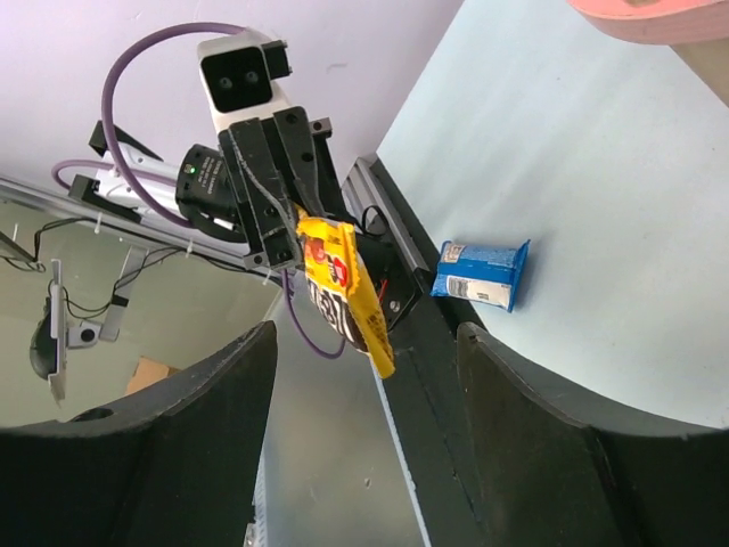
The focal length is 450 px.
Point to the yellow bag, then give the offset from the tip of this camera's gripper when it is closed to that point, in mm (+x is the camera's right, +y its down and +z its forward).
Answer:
[342,291], offset (-10, -11, 30)

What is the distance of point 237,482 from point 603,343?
0.285 m

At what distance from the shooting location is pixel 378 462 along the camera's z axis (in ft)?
1.599

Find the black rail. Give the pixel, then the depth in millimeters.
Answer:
[427, 342], 480 millimeters

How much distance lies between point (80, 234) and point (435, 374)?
73.1 centimetres

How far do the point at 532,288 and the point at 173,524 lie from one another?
355mm

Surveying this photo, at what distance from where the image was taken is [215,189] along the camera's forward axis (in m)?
0.366

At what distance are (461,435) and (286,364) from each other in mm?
510

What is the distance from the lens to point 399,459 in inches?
17.95

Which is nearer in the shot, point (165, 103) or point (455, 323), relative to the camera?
point (455, 323)

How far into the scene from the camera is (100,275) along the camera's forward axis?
0.871m

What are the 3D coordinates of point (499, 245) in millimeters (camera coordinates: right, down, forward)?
(127, -30, 436)

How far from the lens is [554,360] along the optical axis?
34.1 centimetres

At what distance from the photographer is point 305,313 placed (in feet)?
2.727

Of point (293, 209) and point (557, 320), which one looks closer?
point (293, 209)

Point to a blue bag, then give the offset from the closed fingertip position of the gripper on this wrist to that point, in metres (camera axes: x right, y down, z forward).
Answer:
(481,274), offset (0.106, -0.019, 0.267)

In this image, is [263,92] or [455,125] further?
[455,125]

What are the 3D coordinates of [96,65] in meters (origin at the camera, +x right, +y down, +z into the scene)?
(-0.417, -0.322, 0.672)

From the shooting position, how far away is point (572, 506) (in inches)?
2.57

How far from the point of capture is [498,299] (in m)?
0.395
